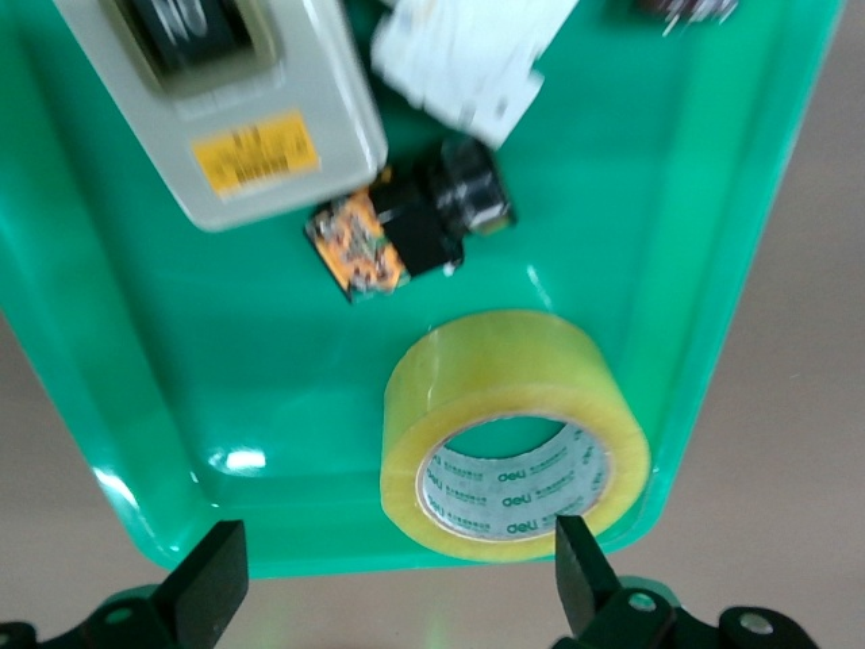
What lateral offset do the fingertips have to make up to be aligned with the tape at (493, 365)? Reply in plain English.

Laterally, the tape lies away from the gripper tips by 3.2 cm to the right.

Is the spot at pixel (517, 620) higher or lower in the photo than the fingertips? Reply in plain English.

In the photo, the spot at pixel (517, 620) appears lower than the fingertips.

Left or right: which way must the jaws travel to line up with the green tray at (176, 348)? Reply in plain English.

To line up with the green tray, the gripper must shift left.

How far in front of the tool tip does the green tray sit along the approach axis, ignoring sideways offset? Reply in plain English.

In the gripper's forward direction, the gap from the tips to the green tray measures 6.6 cm.

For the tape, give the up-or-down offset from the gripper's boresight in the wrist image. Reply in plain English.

In the gripper's frame, the tape sits relative to its pointing line, up or down, at 4.5 cm up.

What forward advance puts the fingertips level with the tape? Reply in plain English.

The forward offset of the tape from the gripper's fingertips along the approach axis is 4.0 cm.

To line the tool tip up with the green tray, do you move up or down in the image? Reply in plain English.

Going by the hand-eye camera, the hand must shift toward the green tray up.

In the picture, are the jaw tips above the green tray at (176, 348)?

No.

